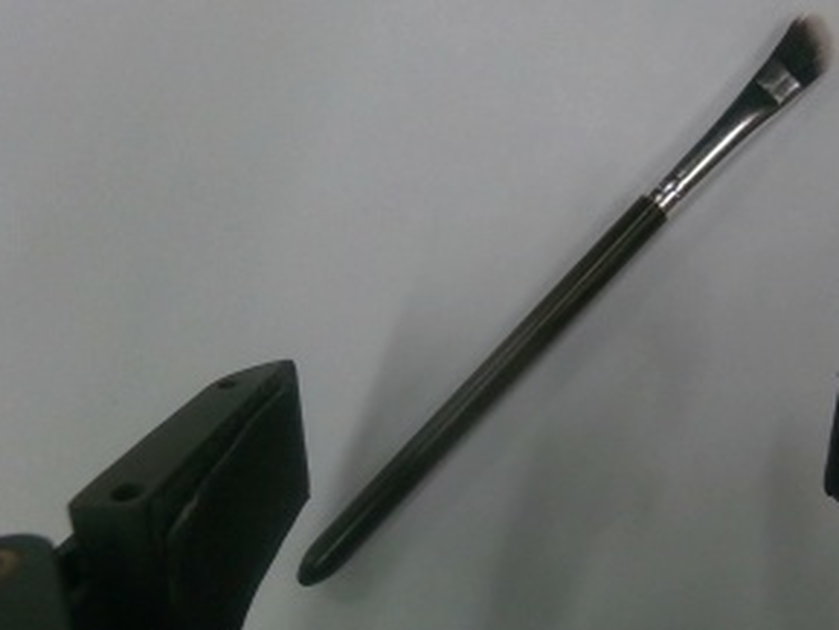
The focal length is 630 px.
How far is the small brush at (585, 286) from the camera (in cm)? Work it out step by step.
Actual size ≈ 15.4 cm
Opposite edges: (311, 584), (815, 38)
Size in pixels = √((815 - 311)² + (584 - 38)²) = 743 px
Distance = focal length · actual size / size in pixels = 630 · 15.4 / 743 = 13.1 cm
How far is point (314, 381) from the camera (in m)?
0.131
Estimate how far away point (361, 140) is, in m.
0.133
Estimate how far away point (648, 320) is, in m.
0.131
